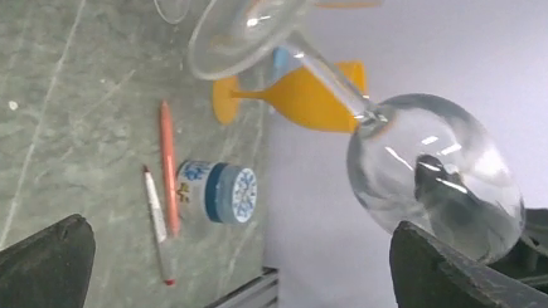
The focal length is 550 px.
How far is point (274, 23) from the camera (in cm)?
20.4
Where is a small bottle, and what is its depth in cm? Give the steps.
Pixel: (217, 184)
Edge pixels: (177, 189), (256, 195)
Size in pixels = √((256 − 177)² + (195 − 189)²) = 79 px
True size ≈ 8.4 cm
Distance from the camera = focal length × true size ÷ size in pixels = 550 × 8.4 ÷ 79 = 58.5 cm
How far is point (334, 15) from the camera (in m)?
0.83
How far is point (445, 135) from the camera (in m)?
0.24
